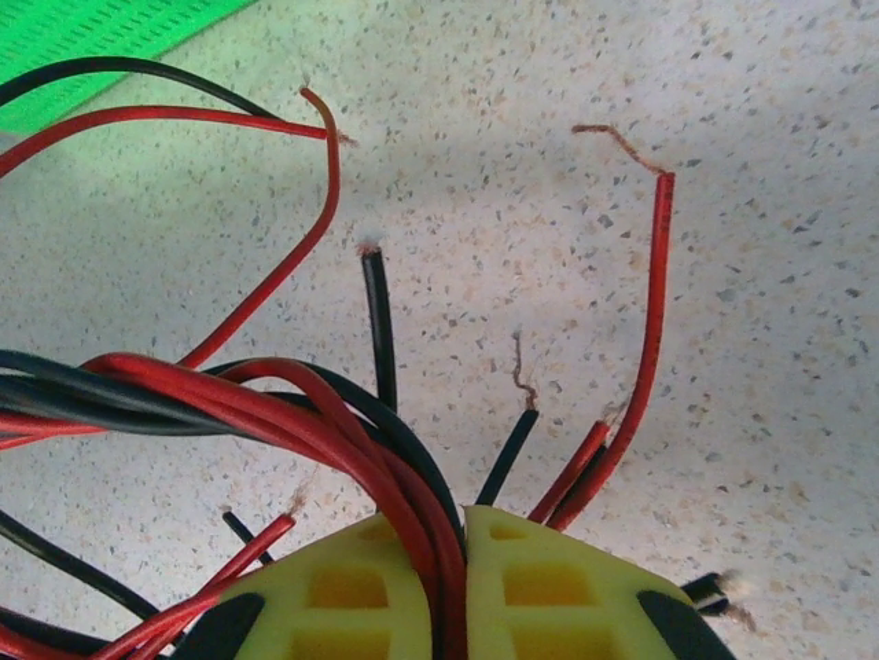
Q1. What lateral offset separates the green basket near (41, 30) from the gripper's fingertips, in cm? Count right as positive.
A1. -18.3

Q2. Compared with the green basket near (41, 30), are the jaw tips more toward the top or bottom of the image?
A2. bottom

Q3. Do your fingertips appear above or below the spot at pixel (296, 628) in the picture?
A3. above

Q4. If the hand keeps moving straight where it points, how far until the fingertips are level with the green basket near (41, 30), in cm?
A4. 20.9

